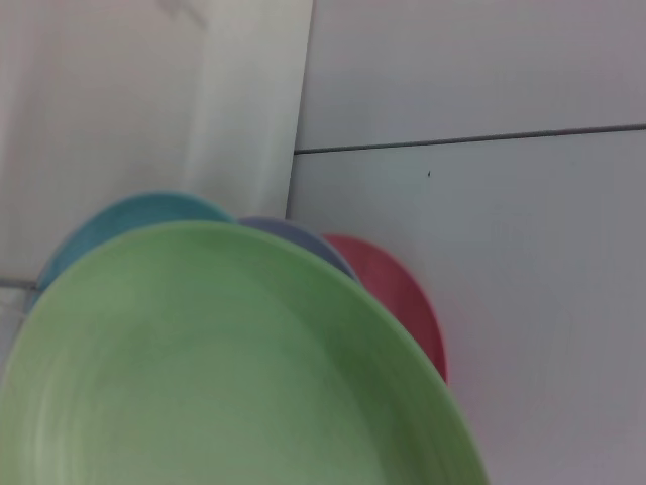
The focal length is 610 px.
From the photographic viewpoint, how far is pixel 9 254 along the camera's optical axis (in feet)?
1.157

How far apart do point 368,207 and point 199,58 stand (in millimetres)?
175

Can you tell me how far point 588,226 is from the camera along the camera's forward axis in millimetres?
396

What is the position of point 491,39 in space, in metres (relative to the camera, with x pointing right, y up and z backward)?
(0.120, 0.151, -0.457)

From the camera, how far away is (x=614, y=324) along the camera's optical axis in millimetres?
378

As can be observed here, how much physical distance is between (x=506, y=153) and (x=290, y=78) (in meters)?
0.212

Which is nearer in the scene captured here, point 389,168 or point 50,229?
point 50,229

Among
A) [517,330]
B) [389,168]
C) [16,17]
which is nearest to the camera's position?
[16,17]

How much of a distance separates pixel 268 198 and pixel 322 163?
0.057 metres

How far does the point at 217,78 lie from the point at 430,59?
0.552 ft

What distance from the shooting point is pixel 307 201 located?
54.2 centimetres

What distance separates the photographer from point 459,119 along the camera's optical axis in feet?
1.518

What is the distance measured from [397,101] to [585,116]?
0.151m

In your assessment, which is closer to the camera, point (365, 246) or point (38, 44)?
point (38, 44)

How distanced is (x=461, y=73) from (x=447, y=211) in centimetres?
10.7

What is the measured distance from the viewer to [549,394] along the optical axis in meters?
0.393

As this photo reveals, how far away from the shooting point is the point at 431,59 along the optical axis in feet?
1.596

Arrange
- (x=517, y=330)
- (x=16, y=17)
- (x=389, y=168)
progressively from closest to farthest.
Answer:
(x=16, y=17) < (x=517, y=330) < (x=389, y=168)

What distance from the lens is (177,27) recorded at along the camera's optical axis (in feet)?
1.451

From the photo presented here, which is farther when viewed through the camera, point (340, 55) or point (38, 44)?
point (340, 55)

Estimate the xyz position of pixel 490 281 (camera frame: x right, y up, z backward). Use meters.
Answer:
(0.112, -0.026, -0.429)

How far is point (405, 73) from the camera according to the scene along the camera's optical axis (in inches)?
19.67

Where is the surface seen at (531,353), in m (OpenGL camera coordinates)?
(0.133, -0.072, -0.405)
